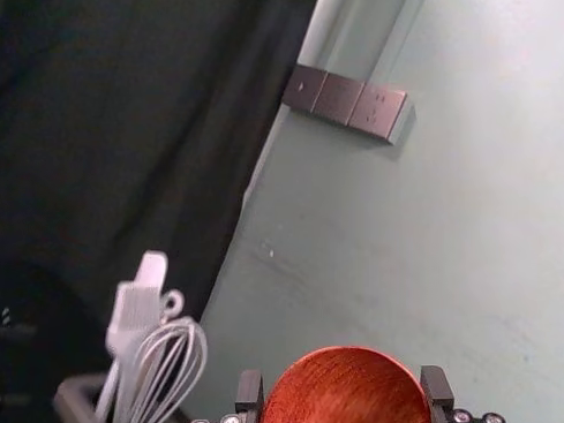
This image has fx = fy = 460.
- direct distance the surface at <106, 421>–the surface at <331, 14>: 844 millimetres.
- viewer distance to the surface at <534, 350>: 644 millimetres.
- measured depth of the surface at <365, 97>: 817 millimetres.
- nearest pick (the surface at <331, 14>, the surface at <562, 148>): The surface at <562, 148>.
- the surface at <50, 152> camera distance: 791 millimetres.
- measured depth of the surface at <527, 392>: 641 millimetres.
